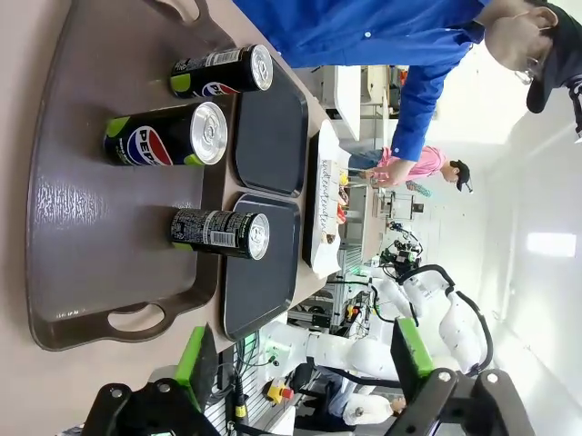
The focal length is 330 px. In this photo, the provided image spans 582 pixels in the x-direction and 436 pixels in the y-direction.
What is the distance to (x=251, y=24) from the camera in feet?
1.742

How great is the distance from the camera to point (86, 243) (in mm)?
273

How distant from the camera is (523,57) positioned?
0.482 metres

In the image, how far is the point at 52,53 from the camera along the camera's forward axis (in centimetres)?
20.4

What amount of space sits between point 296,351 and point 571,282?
2.702m

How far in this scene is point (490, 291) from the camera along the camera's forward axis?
3.995 meters

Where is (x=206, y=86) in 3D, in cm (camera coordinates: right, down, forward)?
(-9.4, -15.2, 34.0)

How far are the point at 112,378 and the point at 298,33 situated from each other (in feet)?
2.334

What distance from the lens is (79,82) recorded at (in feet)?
0.784

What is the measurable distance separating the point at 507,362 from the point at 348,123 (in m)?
3.335

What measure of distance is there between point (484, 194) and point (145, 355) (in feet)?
17.159

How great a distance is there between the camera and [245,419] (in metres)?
0.877

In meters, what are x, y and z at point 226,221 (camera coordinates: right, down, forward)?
(-0.069, -0.002, 0.354)

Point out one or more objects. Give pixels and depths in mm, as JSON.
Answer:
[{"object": "brown tray", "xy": [92, 228], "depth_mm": 278}, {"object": "drinks", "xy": [168, 136], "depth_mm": 243}, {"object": "black trays", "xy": [270, 136], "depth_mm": 646}]

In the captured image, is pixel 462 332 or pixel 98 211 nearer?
pixel 98 211

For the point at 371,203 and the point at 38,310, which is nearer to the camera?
the point at 38,310

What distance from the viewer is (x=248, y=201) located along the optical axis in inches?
22.93

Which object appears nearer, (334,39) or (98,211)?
(98,211)
